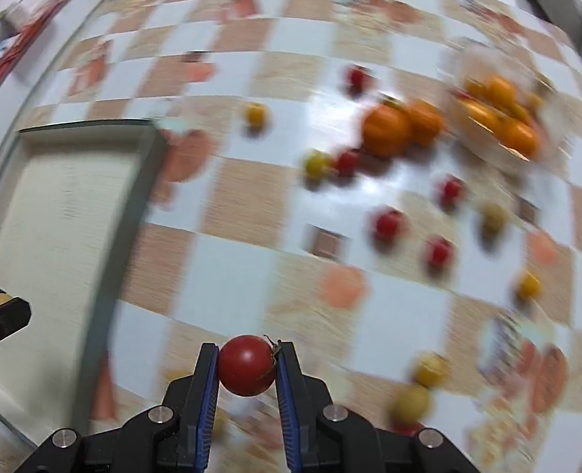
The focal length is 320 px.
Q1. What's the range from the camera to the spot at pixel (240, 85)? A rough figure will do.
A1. 11 inches.

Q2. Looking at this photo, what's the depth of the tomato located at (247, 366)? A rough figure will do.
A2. 4 inches.

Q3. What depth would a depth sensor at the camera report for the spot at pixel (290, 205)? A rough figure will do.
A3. 9 inches.

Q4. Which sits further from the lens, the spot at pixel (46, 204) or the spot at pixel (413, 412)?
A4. The spot at pixel (46, 204).

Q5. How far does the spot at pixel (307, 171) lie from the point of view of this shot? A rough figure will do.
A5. 9 inches.

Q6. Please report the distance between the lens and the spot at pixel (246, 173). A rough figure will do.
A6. 9 inches.

